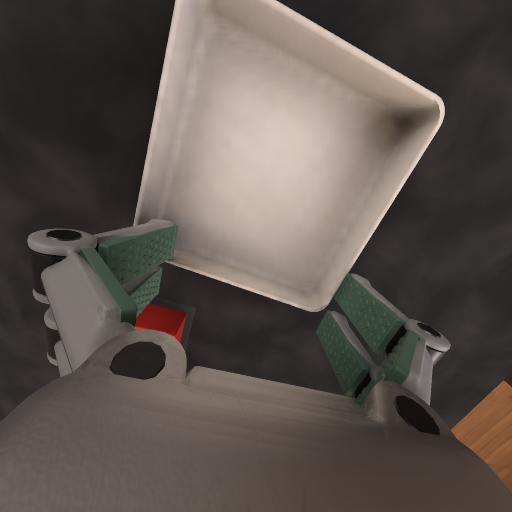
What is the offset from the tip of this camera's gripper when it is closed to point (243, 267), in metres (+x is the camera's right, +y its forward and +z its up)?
(-0.006, 0.018, 0.009)

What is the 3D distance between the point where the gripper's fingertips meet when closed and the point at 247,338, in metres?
0.07

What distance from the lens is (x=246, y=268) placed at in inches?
5.77

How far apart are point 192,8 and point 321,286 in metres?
0.16

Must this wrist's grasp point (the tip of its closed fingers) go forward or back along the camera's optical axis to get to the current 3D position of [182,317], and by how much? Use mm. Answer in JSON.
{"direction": "forward", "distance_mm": 28}

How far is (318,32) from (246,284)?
0.13m

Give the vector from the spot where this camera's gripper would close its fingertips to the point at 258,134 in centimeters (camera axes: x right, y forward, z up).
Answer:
(0.4, -1.1, 9.0)

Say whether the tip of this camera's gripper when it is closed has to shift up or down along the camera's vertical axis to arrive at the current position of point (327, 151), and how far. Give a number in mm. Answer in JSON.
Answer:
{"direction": "up", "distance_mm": 82}

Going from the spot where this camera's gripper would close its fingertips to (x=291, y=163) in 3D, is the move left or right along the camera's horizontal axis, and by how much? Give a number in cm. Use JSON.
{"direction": "right", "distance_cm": 2.5}

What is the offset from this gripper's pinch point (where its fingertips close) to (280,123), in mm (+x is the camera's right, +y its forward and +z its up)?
(17, -12, 95)

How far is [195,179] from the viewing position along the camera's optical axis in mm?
126

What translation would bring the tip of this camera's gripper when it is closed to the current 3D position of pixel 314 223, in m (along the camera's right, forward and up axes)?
(0.044, 0.009, 0.040)

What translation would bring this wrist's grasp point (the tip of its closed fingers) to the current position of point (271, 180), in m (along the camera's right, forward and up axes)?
(0.013, -0.001, 0.066)

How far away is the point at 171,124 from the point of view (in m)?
0.11

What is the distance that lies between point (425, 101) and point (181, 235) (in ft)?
0.50

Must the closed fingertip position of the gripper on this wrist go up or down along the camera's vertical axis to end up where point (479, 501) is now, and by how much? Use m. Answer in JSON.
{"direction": "down", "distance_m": 0.018}

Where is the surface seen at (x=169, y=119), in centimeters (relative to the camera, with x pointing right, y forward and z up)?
(-4.5, 10.2, 7.1)

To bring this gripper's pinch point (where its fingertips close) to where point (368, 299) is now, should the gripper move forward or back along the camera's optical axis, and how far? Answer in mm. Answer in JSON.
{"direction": "back", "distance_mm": 25}

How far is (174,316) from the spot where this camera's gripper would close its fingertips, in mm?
73

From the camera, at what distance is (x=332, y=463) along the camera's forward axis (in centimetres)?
2.7
